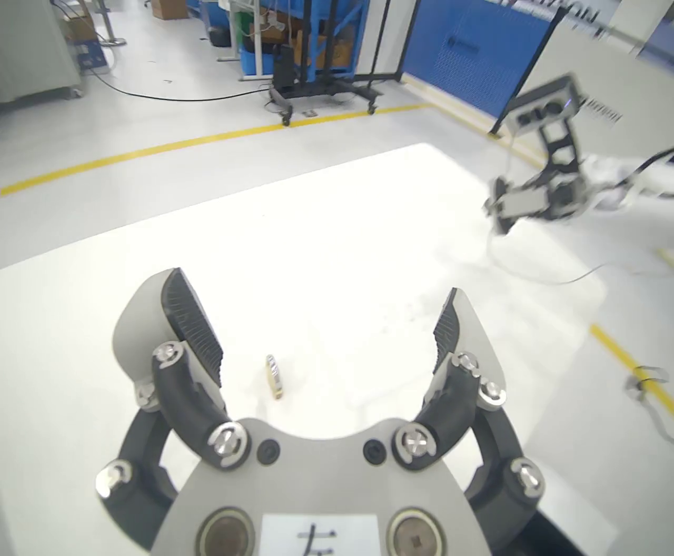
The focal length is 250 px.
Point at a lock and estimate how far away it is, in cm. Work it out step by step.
Pixel: (275, 376)
Endpoints: (269, 354), (278, 399)
Span in the image = √((278 − 269)² + (399 − 354)²) = 46 px
Physical span ≈ 5.3 cm
Depth = focal length × physical span / span in the image = 250 × 5.3 / 46 = 28.8 cm
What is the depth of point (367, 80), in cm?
268.2
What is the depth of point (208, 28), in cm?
306.7
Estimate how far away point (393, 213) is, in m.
0.52
